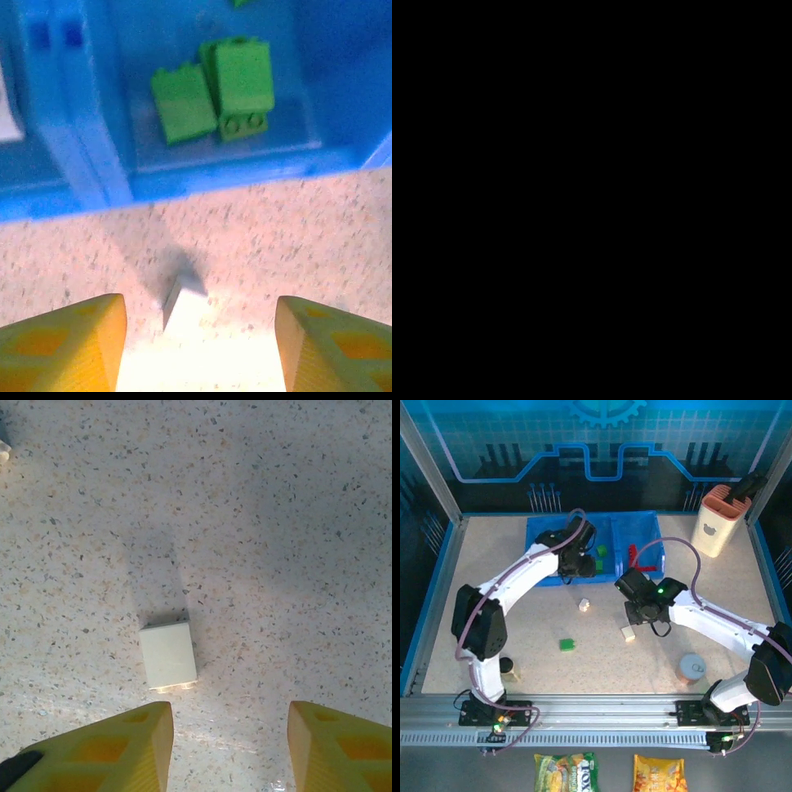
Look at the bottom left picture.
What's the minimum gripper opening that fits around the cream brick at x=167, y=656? 31mm
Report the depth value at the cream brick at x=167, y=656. 199mm
